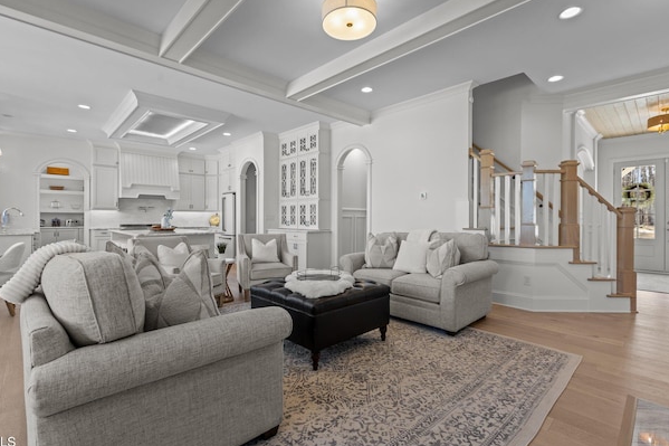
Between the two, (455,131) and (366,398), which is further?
(455,131)

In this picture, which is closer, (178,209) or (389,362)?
(389,362)

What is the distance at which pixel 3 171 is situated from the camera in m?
6.79

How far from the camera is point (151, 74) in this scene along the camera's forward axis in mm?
4117

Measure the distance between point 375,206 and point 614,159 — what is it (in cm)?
561

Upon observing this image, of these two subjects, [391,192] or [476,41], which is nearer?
[476,41]

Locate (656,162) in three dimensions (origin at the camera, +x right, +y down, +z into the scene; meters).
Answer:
(6.43, -1.20, 6.79)

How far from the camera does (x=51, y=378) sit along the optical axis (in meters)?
1.04

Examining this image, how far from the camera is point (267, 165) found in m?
7.06

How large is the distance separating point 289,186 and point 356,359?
487 cm

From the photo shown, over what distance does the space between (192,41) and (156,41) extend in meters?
0.49

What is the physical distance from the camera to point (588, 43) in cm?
356

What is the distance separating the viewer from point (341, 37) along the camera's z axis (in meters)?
2.76

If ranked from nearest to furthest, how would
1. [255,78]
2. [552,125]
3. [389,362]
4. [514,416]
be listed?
1. [514,416]
2. [389,362]
3. [255,78]
4. [552,125]

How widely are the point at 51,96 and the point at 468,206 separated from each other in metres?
6.03

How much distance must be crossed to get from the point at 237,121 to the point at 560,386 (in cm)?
590

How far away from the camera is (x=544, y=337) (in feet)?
10.4

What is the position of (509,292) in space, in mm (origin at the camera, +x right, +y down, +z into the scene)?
(2210, 874, 4273)

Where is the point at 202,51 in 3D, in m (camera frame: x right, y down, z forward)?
(-1.46, -1.89, 3.79)

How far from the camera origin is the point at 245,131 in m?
6.89

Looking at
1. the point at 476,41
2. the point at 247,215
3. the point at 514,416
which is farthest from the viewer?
the point at 247,215

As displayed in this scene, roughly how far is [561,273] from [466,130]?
2.13 m

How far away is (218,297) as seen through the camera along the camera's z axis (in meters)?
4.17
